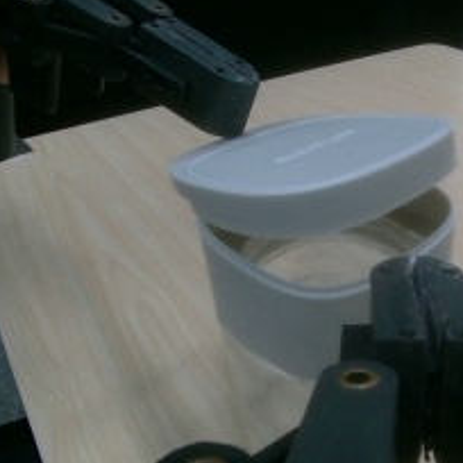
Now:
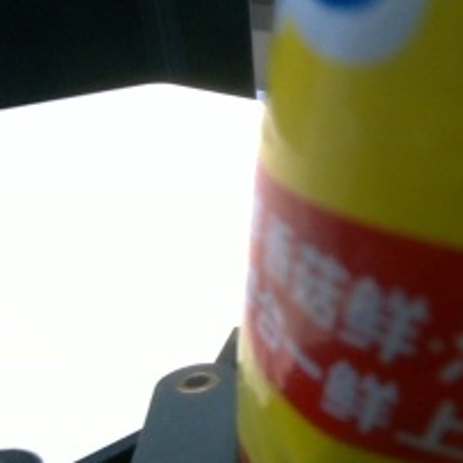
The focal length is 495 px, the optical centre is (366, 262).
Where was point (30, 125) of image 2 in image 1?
[365, 86]
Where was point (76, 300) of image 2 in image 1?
out of view
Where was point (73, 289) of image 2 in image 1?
out of view
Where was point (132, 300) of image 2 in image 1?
out of view
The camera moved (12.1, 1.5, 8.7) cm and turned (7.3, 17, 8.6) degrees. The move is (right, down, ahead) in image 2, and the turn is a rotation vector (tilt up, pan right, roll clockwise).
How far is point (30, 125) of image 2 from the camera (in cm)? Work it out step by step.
Match in image 1: (365, 86)
Lens distortion: small
With the camera's turn undone = (365, 86) rotated by (-7.3, -17, -8.6) degrees = (194, 161)
Parallax in x = 194 - 30 = 164 px
Pixels from centre = 194 - 366 = -172 px
Depth = (focal length * move right - pixels from centre * move ahead) / parallax = (495 * 12.1 - (-172) * 8.7) / 164 = (5989.5 - (-1496.4)) / 164 = 7485.9 / 164 = 45.6 cm
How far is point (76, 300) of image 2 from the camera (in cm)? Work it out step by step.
Match in image 1: out of view, so can't triangulate
Estimated depth ~ 22.6 cm
